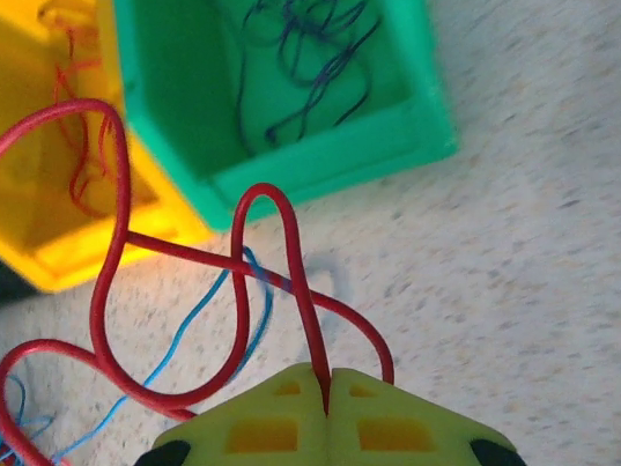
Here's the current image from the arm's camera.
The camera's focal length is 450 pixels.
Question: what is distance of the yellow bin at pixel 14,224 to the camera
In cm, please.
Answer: The yellow bin at pixel 14,224 lies at roughly 25.0 cm from the camera.

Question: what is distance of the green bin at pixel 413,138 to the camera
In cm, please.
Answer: The green bin at pixel 413,138 lies at roughly 17.9 cm from the camera.

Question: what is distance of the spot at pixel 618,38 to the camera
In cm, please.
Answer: The spot at pixel 618,38 lies at roughly 18.4 cm from the camera.

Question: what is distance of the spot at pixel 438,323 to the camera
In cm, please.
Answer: The spot at pixel 438,323 lies at roughly 20.2 cm from the camera.

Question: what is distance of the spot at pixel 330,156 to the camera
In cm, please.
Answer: The spot at pixel 330,156 lies at roughly 19.0 cm from the camera.

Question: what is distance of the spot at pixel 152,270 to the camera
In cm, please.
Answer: The spot at pixel 152,270 lies at roughly 27.5 cm from the camera.

